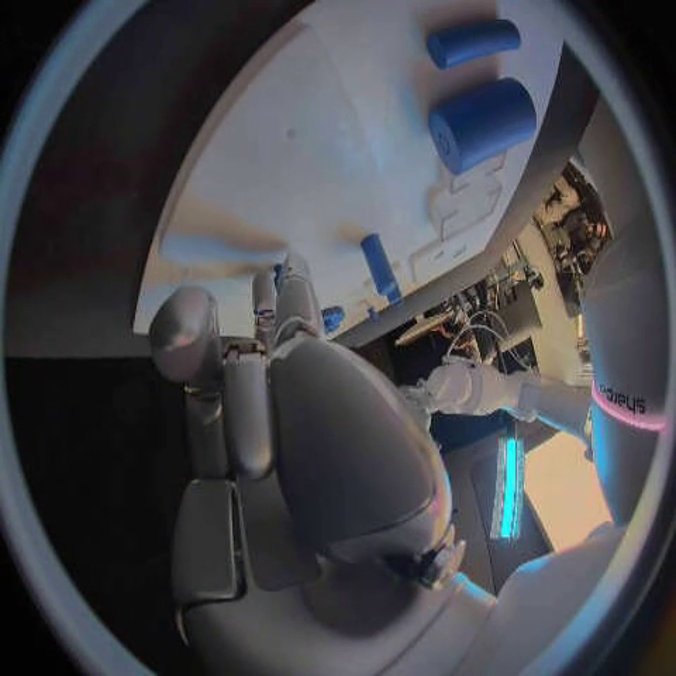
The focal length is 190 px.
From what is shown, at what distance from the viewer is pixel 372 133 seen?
0.241 ft

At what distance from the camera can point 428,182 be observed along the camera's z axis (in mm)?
114

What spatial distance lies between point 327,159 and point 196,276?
0.339 feet

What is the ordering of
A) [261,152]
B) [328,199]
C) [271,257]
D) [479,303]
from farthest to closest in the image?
[479,303], [271,257], [328,199], [261,152]

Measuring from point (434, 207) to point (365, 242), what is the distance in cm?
7.0

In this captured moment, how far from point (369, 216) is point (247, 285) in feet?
0.347

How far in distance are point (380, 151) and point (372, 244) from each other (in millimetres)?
59

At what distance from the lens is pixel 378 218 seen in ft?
0.445

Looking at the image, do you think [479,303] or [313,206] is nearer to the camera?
[313,206]

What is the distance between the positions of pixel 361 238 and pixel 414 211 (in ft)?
0.169

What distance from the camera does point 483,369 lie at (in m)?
0.372

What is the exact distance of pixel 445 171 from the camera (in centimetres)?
10.6

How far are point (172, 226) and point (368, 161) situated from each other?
0.108 meters

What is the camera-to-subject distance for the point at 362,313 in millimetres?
360

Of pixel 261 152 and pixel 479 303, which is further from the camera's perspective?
pixel 479 303

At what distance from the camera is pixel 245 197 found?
8.0 cm

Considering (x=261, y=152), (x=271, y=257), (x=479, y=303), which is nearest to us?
(x=261, y=152)

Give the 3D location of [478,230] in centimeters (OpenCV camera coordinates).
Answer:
(20.3, -12.0, 20.3)

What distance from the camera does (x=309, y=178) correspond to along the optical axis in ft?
0.282

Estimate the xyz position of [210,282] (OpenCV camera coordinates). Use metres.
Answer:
(-0.090, -0.032, 0.120)

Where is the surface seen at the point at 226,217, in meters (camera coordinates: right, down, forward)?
(-0.056, -0.050, 0.083)

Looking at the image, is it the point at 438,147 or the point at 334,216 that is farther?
the point at 334,216

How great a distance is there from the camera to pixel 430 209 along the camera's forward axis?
0.143 metres
